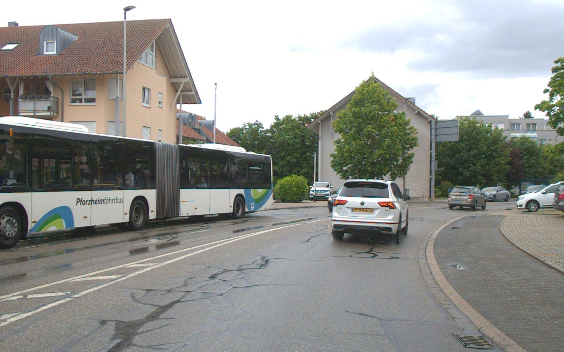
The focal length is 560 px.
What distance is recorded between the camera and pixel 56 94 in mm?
37717

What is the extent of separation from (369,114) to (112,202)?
3430 cm

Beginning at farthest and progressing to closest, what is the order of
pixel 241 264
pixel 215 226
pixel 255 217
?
pixel 255 217 > pixel 215 226 > pixel 241 264

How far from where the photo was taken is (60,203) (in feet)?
46.2

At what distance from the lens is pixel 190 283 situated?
8445mm

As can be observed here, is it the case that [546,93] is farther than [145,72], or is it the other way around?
[145,72]

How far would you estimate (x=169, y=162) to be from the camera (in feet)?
62.5

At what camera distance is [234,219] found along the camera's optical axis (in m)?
23.2

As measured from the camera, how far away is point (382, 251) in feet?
43.9

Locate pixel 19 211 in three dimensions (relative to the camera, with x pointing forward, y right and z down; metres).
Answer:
(12.85, -6.13, 0.79)

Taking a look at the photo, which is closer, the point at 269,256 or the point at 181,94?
the point at 269,256

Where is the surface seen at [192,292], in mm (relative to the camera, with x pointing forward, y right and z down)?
(7785, -1255, 1564)

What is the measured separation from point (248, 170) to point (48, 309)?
18387mm

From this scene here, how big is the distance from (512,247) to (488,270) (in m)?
3.95

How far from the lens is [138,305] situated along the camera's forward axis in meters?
6.88

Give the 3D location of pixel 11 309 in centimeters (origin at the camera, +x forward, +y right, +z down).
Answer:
(656, -322, 151)

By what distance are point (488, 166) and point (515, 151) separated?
1251 cm

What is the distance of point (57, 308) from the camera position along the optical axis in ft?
21.6

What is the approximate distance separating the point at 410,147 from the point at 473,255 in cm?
3813

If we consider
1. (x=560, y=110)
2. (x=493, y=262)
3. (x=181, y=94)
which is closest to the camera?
(x=493, y=262)

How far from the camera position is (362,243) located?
14.8 meters

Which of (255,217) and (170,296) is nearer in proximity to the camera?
(170,296)

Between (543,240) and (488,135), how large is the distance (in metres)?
51.8
